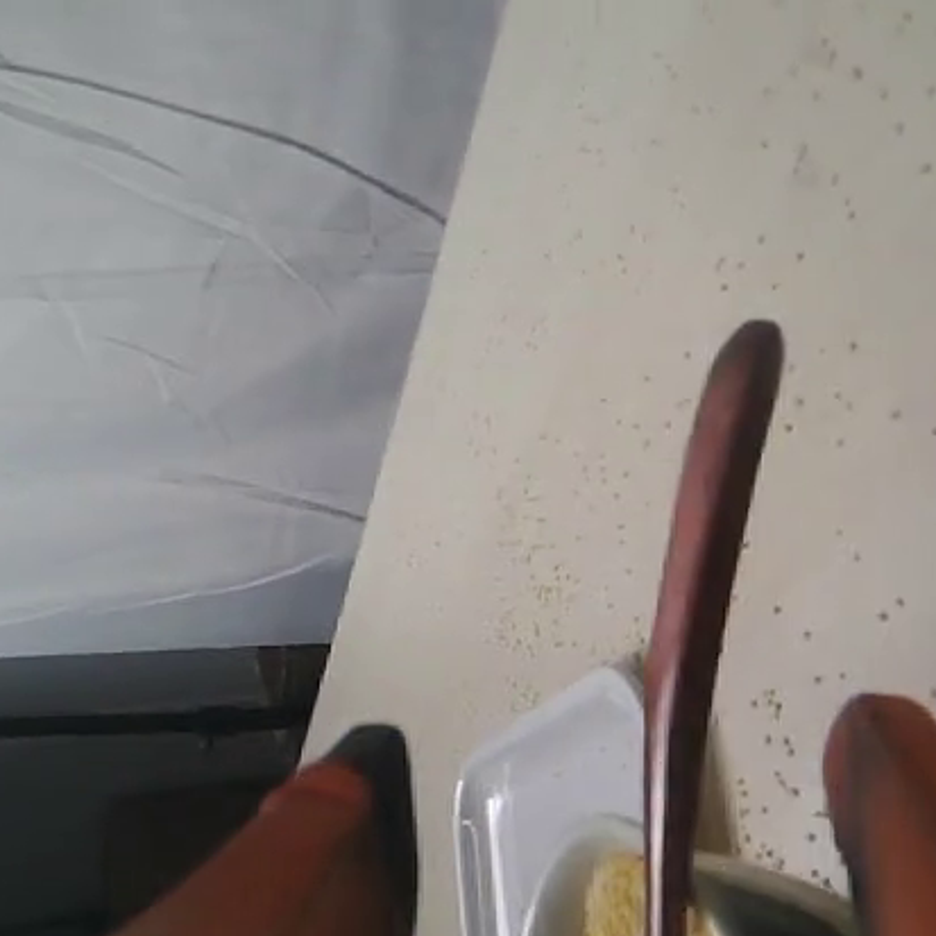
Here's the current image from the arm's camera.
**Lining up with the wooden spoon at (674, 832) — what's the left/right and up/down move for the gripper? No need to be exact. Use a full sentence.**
Lining the jaws up with the wooden spoon at (674, 832) requires a translation of 6 millimetres right and 18 millimetres down.

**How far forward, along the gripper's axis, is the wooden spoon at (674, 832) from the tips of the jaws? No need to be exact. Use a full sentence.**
In the pointing direction, the distance still to close between the jaws and the wooden spoon at (674, 832) is 20 millimetres.

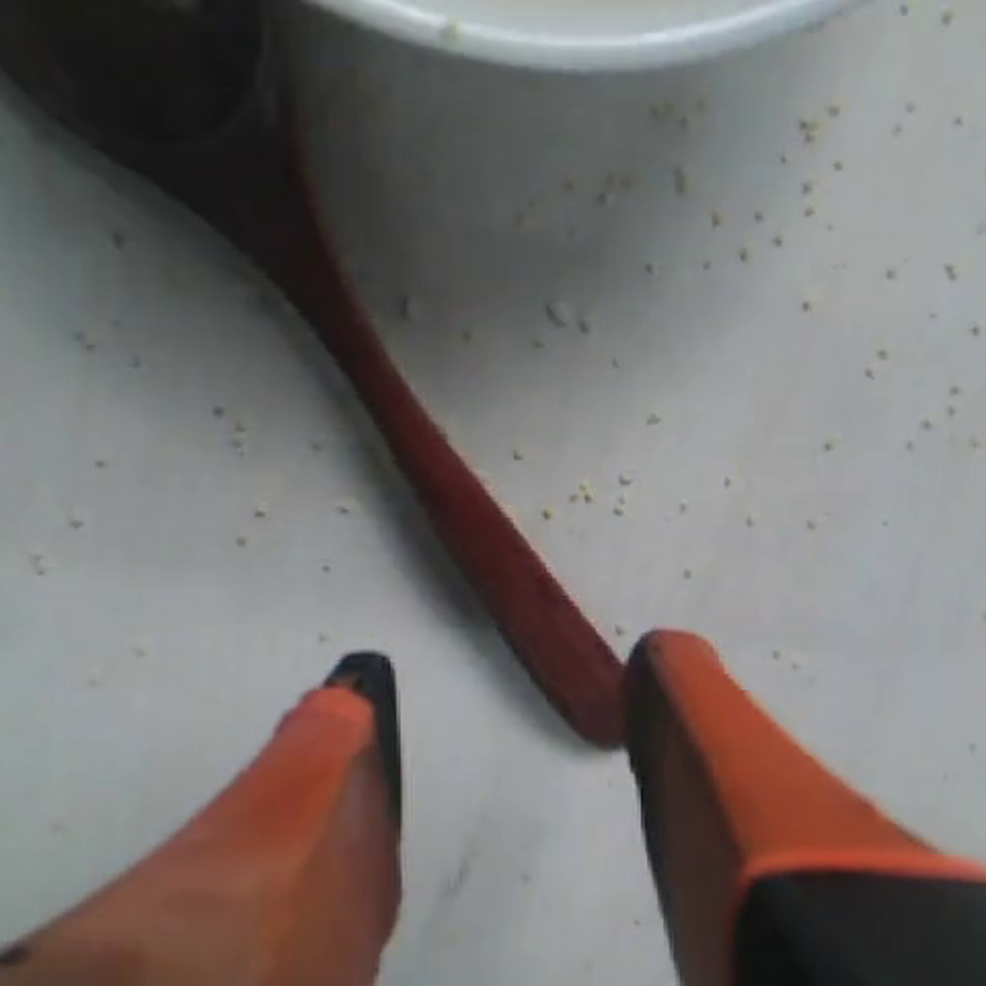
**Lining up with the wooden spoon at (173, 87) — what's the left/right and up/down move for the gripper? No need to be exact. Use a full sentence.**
Lining the jaws up with the wooden spoon at (173, 87) requires a translation of 48 millimetres left and 72 millimetres up.

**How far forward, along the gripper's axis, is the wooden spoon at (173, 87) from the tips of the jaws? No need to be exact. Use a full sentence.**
In the pointing direction, the distance still to close between the jaws and the wooden spoon at (173, 87) is 50 millimetres.

